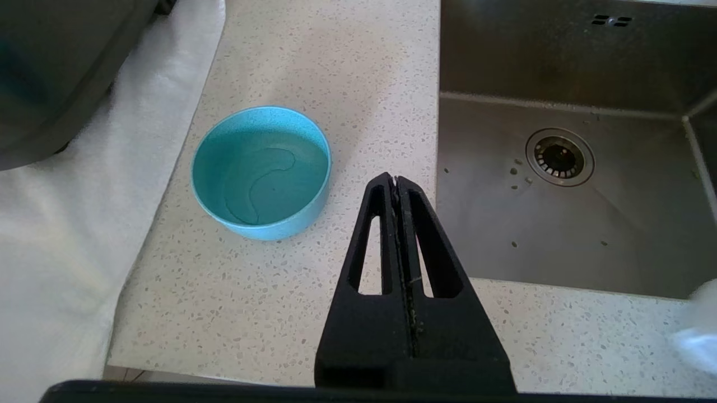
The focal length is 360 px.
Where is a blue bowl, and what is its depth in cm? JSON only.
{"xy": [260, 171], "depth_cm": 34.2}
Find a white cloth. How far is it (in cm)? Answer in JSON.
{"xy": [56, 240], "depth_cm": 31.6}
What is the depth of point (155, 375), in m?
0.28
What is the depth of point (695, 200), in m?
0.63
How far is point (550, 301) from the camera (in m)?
0.31
